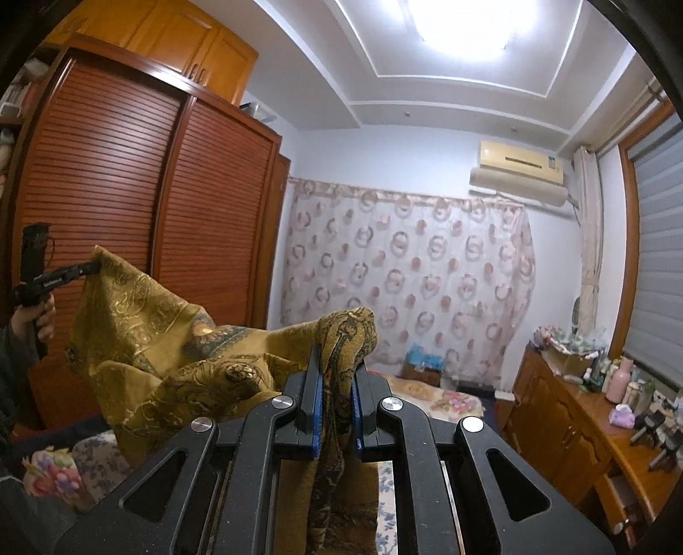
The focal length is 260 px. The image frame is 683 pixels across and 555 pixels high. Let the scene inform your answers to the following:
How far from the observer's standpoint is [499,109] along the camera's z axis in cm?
137.5

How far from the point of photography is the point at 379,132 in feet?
7.097

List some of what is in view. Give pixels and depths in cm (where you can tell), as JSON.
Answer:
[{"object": "louvred wooden wardrobe", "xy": [128, 192], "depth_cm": 77.9}, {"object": "wooden dresser", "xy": [568, 419]}, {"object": "floral cover", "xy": [453, 401], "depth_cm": 129.4}]

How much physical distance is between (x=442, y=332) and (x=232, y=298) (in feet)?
5.376

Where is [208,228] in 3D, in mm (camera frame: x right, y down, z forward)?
(-621, -272, 1185)

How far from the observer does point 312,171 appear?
7.986ft

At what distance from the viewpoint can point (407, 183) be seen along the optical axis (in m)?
2.090

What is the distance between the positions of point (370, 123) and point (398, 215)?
96.5cm

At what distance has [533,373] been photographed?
4.795 feet

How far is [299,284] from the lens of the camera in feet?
8.252

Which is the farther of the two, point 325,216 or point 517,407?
point 325,216

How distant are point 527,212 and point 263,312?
2.554m

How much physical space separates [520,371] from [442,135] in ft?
7.118

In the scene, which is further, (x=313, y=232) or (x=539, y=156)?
(x=313, y=232)

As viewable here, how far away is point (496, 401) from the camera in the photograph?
1709 millimetres

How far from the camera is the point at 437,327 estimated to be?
2057 millimetres

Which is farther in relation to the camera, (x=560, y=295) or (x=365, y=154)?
(x=365, y=154)

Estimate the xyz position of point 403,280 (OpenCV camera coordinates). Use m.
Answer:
(0.582, -0.019, 2.160)
